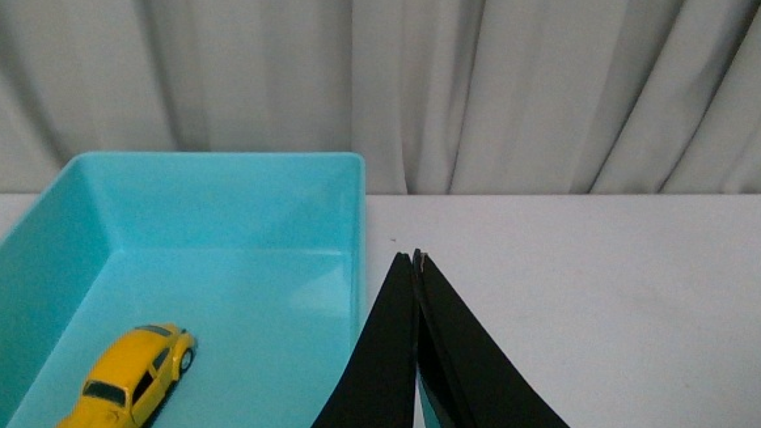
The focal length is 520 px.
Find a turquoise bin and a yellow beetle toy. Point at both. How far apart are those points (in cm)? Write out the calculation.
Turquoise bin: at (358, 217), depth ≈ 37.7 cm
Yellow beetle toy: at (123, 388), depth ≈ 31.2 cm
Offset in the image plane ≈ 17.0 cm
Depth offset = 37.7 - 31.2 = 6.5 cm
Straight-line distance = sqrt(offset in the image plane^2 + depth offset^2) = sqrt(17.0^2 + 6.5^2) = 18.2 cm
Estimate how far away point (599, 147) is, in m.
0.531
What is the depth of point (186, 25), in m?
0.456
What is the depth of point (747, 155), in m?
0.527
